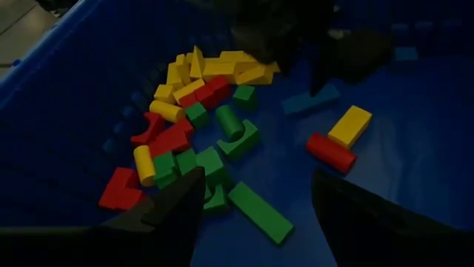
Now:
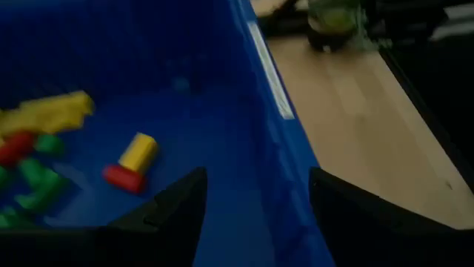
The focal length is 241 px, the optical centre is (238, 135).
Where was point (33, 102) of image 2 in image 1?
[233, 51]
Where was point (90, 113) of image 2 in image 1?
[280, 72]
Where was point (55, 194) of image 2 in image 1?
[248, 147]
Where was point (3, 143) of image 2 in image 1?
[203, 84]
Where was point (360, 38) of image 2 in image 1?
out of view
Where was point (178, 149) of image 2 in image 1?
[395, 132]
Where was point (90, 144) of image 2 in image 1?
[282, 104]
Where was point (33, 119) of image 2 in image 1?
[232, 68]
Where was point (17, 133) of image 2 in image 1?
[217, 78]
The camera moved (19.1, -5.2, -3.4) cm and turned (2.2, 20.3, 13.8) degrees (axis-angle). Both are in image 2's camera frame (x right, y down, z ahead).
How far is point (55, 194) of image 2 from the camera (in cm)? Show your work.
Match in image 1: (248, 147)
Lens distortion: small
Without the rotation = (248, 147) rotated by (-2.2, -20.3, -13.8) degrees = (165, 165)
Disparity in x = 165 - 55 = 110 px
Pixels from centre = 165 - 238 = -73 px
Depth = (focal length * move right - pixels from centre * move ahead) / disparity = (241 * 19.1 - (-73) * (-3.4)) / 110 = (4603.1 - 248.2) / 110 = 4354.9 / 110 = 39.6 cm
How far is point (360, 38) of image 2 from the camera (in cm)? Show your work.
Match in image 1: out of view, so can't triangulate
Estimated depth ~ 50.5 cm
